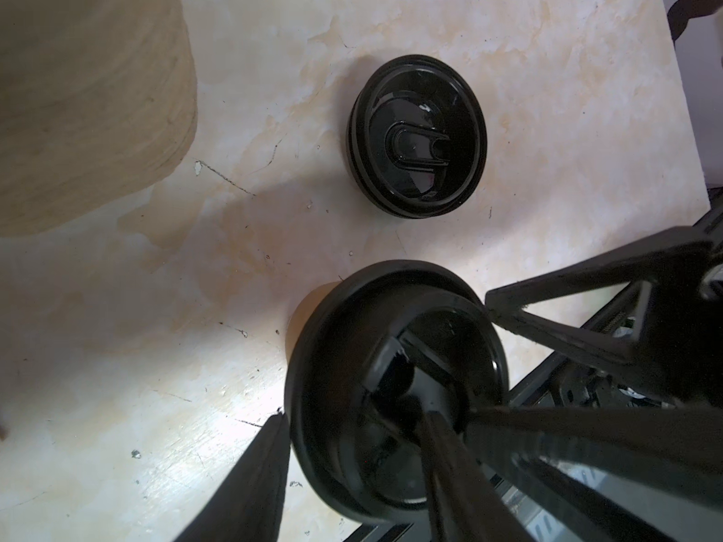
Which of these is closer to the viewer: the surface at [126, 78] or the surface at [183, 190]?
surface at [126, 78]

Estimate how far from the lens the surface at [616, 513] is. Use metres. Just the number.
0.090

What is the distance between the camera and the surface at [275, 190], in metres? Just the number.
0.184

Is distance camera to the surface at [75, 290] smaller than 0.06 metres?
nope

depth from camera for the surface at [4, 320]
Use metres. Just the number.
0.136

